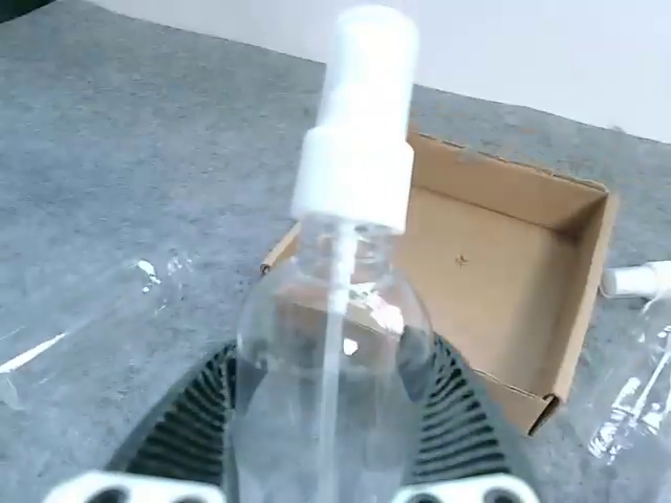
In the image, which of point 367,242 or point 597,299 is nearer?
point 367,242

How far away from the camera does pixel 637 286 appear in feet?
0.89

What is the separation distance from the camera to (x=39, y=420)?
224 mm

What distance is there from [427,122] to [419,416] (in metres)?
0.35

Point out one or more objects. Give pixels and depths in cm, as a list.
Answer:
- bottle [336, 347]: 9.5 cm

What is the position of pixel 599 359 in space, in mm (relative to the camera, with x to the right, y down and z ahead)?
(132, 56, 248)

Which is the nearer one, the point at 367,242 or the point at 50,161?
the point at 367,242

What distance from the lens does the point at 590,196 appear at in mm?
286

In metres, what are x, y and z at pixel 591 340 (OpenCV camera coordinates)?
(0.132, 0.048, 0.257)

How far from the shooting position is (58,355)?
9.79 inches

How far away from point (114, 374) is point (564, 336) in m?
0.22

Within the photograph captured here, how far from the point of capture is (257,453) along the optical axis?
10.1 centimetres

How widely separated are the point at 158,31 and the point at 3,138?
0.23 metres

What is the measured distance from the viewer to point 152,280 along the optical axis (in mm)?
285

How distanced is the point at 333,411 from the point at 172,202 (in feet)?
0.90

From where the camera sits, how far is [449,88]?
1.456 feet

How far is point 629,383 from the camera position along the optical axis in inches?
9.41

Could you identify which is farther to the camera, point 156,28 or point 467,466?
point 156,28
